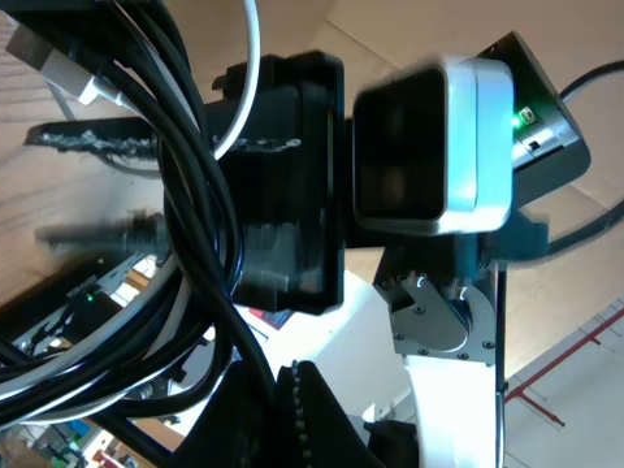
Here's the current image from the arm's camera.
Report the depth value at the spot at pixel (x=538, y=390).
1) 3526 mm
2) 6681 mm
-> 1) 3526 mm
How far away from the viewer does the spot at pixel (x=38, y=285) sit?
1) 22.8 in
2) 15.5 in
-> 2) 15.5 in
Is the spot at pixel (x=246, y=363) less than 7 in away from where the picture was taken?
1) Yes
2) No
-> 1) Yes
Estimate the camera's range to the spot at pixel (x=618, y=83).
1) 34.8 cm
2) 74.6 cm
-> 2) 74.6 cm
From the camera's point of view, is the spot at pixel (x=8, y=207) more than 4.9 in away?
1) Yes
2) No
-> 1) Yes
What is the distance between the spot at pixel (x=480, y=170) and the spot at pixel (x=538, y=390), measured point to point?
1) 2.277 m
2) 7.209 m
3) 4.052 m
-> 3) 4.052 m
